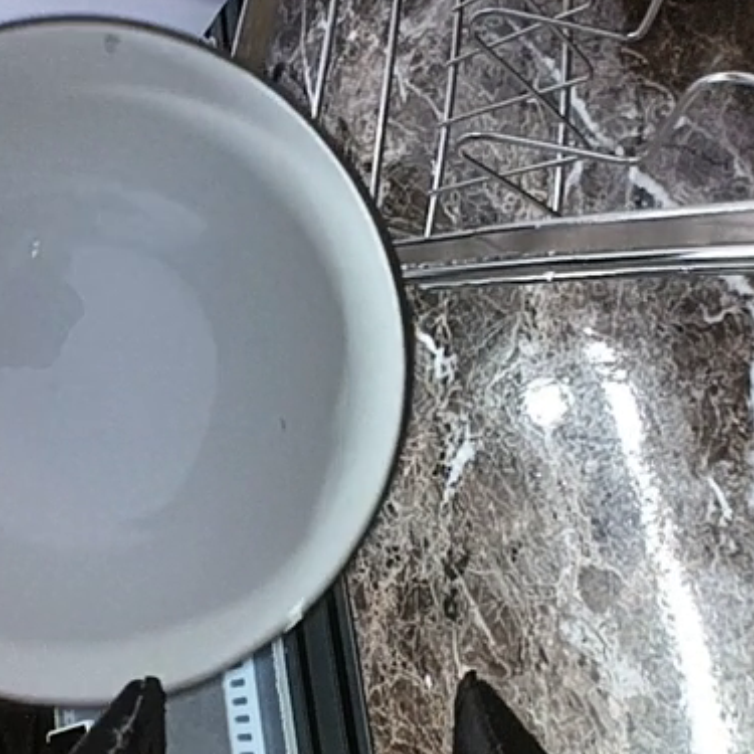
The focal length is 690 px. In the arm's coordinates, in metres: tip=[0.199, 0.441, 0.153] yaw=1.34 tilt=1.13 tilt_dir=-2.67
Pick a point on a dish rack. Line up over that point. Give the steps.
Dish rack: pixel (523, 17)
Where the gripper would land: (695, 624)
Offset right in the picture ≈ -0.027 m
Offset up in the picture ≈ 0.249 m
Picture right, in the arm's axes = (cos(yaw), sin(yaw)) = (cos(1.34), sin(1.34)) = (0.229, 0.973)
Picture up, in the arm's axes = (-sin(yaw), cos(yaw)) = (-0.973, 0.229)
Move = offset right · picture right + offset up · picture up = -0.027 · (0.229, 0.973) + 0.249 · (-0.973, 0.229) = (-0.248, 0.031) m
Target = tip + move = (0.199, 0.441) + (-0.248, 0.031) = (-0.049, 0.472) m
Length of the move = √((-0.248)² + 0.031²) = 0.250 m
Already lined up (within 0.02 m)? 0.250 ≥ 0.02, so no
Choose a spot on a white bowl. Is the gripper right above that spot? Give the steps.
White bowl: pixel (113, 463)
Where the gripper would land: (695, 624)
Offset right in the picture ≈ -0.038 m
Offset up in the picture ≈ 0.042 m
Picture right, in the arm's axes = (cos(yaw), sin(yaw)) = (cos(1.34), sin(1.34)) = (0.229, 0.973)
Picture up, in the arm's axes = (-sin(yaw), cos(yaw)) = (-0.973, 0.229)
Move = offset right · picture right + offset up · picture up = -0.038 · (0.229, 0.973) + 0.042 · (-0.973, 0.229) = (-0.050, -0.027) m
Target = tip + move = (0.199, 0.441) + (-0.050, -0.027) = (0.149, 0.414) m
Length of the move = √((-0.050)² + (-0.027)²) = 0.057 m
Lined up (within 0.02 m)? 0.057 ≥ 0.02, so no
